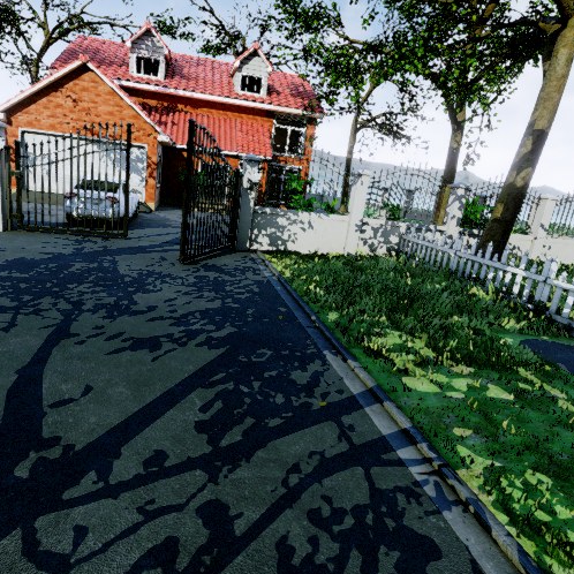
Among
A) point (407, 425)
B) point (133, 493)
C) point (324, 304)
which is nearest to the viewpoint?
point (133, 493)

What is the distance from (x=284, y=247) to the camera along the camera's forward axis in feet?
35.5

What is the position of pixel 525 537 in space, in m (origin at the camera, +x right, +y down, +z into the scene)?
(1.49, 1.57, 2.56)

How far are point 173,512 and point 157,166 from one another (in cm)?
1669

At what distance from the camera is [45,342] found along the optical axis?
3812 millimetres

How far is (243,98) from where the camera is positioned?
21.4 meters

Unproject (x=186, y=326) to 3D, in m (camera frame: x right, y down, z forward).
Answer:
(-1.34, 0.51, 4.79)

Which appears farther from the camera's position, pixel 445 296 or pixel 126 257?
pixel 126 257

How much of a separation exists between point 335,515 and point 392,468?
72cm

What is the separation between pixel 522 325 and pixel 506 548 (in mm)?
5458

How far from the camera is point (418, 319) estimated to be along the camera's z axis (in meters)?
6.21

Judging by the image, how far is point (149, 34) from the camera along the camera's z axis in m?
19.2

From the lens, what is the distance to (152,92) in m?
20.1

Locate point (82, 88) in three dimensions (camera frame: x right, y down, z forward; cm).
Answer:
(-856, -832, 1430)

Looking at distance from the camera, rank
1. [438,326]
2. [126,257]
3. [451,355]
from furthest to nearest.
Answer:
1. [126,257]
2. [438,326]
3. [451,355]

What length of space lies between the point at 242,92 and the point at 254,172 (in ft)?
47.4

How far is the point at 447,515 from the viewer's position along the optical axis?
2627mm

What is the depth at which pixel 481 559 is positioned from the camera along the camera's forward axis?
2.36m

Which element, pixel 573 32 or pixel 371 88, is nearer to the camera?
pixel 573 32

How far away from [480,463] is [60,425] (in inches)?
129

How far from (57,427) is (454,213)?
11872mm

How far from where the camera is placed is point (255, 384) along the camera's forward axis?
373 centimetres

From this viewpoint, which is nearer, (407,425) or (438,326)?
(407,425)
